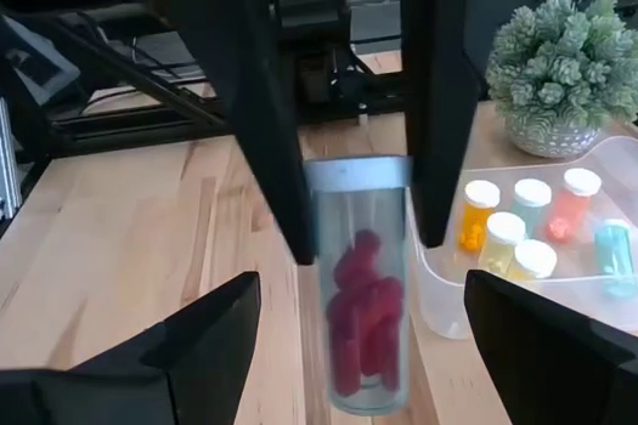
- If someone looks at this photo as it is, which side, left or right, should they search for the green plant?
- Right
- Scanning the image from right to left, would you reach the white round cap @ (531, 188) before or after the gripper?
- Before
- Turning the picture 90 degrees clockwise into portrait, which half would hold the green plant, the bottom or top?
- Bottom
